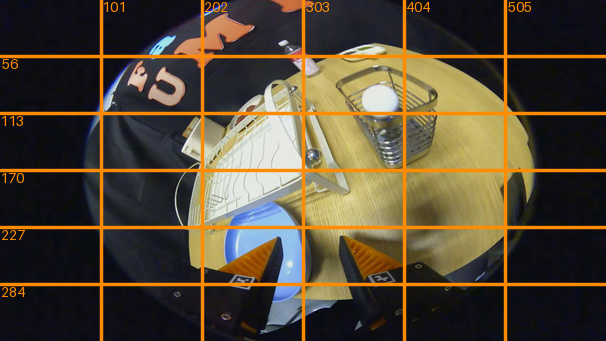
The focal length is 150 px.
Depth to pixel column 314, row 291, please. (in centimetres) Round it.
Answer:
15 cm.
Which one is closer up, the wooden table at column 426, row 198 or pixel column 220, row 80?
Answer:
The wooden table at column 426, row 198.
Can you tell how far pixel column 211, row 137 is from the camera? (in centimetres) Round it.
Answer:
56 cm.
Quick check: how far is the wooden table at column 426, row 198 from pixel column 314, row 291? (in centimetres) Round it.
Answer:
19 cm.
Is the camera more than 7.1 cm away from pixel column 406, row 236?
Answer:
Yes.
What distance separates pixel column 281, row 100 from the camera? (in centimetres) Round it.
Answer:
44 cm.
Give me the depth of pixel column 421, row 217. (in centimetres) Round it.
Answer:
12 cm.
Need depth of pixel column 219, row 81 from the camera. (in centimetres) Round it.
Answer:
53 cm.
